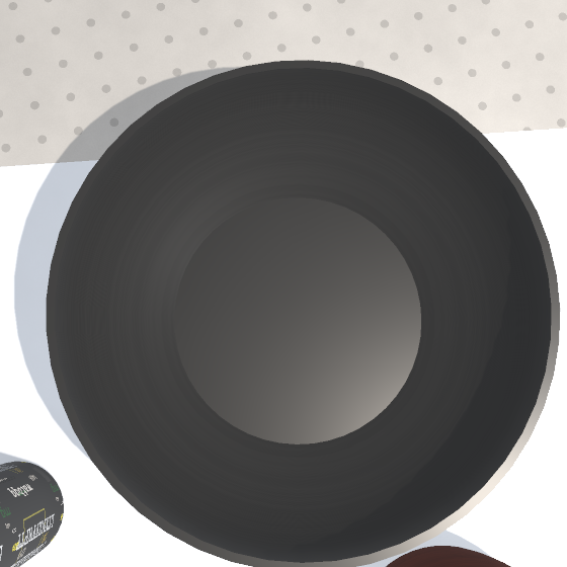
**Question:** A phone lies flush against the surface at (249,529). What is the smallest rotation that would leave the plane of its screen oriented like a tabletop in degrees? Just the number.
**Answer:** 68

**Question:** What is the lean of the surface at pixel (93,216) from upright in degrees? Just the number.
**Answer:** 13

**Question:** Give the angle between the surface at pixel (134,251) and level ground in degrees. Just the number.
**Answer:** 52

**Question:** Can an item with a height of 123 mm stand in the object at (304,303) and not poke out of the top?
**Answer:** No

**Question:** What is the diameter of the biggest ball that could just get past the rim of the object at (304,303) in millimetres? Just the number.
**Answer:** 236

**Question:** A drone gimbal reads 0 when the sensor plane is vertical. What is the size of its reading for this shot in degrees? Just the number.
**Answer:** 82

